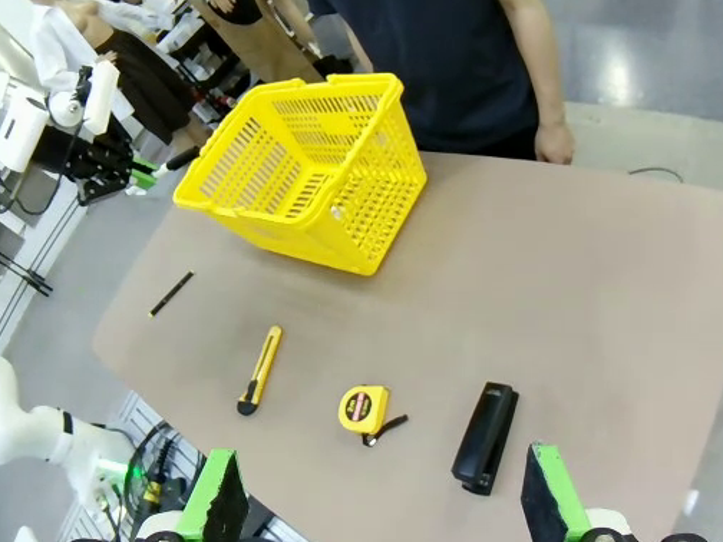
Operator: I want to know how far the basket seen at 350,207 is from the camera. (in inches) Tell me briefly.
Robot: Somewhere near 25.9 in.
Operator: What's the length of the vector from the spot at pixel 154,68 to the spot at pixel 554,214? (in inches) Tell me briefly.
Robot: Approximately 82.0 in.
Operator: The spot at pixel 7,317 and the spot at pixel 554,214: which is further from the camera? Tell me briefly.
Robot: The spot at pixel 7,317.
Operator: how far the spot at pixel 227,319 from the basket seen at 350,207
(in inches) Tell me briefly.
Robot: 14.1 in or so.
Operator: How much greater is the camera distance to the spot at pixel 106,227 than to the spot at pixel 662,330? (in inches) Tell me briefly.
Robot: About 122.6 in.
Operator: Of the spot at pixel 227,319 and the spot at pixel 525,7, which has the smaller depth? Tell me briefly.
Robot: Pretty sure it's the spot at pixel 525,7.
Operator: From this vantage point, how far off is the spot at pixel 154,68? (in inches) Tell me briefly.
Robot: The depth is 84.0 in.
Operator: Between the spot at pixel 662,330 and the spot at pixel 106,227, what's the distance? (in inches) Tell me briefly.
Robot: They're about 152.1 in apart.
